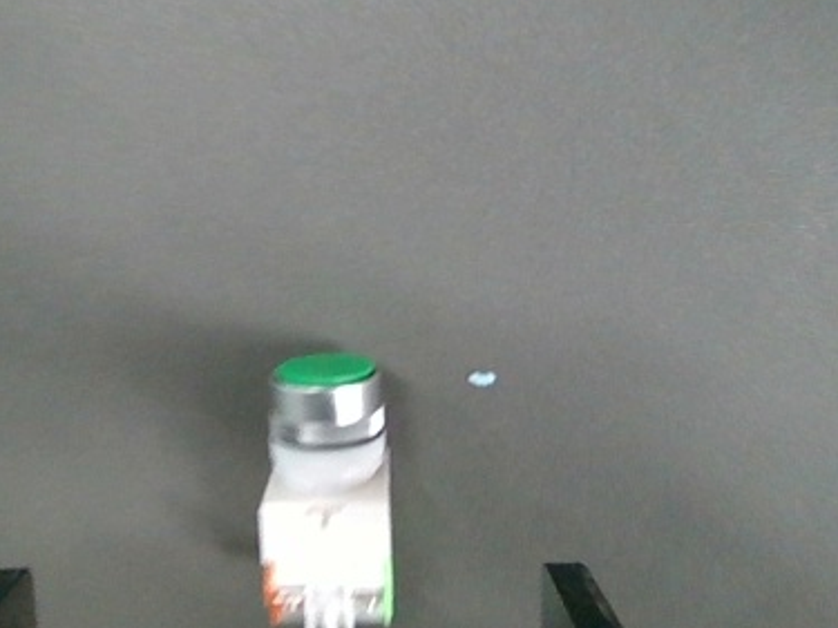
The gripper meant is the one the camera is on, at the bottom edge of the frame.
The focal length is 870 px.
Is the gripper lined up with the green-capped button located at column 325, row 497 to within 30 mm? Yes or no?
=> Yes.
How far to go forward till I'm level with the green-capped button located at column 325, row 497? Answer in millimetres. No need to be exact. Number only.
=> 43
